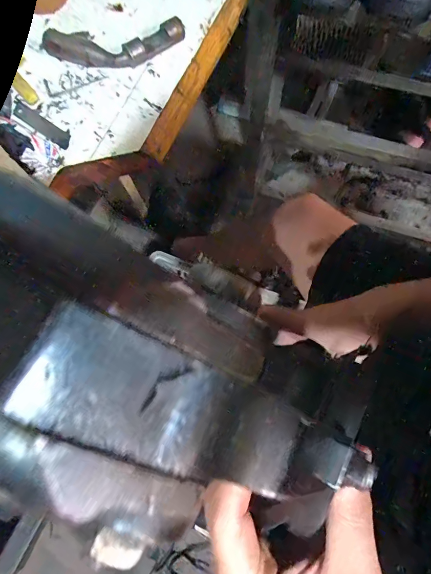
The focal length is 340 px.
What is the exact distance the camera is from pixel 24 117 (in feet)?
1.282

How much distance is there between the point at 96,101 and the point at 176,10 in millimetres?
158

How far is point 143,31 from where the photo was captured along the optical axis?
0.418 meters

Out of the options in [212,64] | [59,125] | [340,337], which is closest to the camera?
[340,337]

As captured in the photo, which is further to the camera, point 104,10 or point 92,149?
point 104,10

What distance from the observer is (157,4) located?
43.2 cm

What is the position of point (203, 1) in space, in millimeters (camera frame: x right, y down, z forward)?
(-15, -362, 432)

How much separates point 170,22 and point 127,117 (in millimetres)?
125

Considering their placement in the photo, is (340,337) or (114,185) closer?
(340,337)

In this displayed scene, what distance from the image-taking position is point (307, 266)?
1.880 feet

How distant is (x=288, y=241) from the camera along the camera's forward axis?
22.35 inches

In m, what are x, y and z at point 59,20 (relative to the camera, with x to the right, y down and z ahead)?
(-0.199, -0.340, 0.434)

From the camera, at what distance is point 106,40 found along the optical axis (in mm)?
419

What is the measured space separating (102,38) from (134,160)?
17.5cm

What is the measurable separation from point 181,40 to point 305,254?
347mm

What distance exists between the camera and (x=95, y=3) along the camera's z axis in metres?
0.443

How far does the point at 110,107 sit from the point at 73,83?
5.9 centimetres

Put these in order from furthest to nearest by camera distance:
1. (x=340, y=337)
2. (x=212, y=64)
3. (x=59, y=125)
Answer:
1. (x=212, y=64)
2. (x=59, y=125)
3. (x=340, y=337)

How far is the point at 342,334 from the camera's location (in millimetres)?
356

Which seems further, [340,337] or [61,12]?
[61,12]

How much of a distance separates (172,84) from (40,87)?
6.16 inches

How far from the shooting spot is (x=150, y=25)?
0.421 metres

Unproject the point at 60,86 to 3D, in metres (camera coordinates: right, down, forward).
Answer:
(-0.184, -0.238, 0.404)
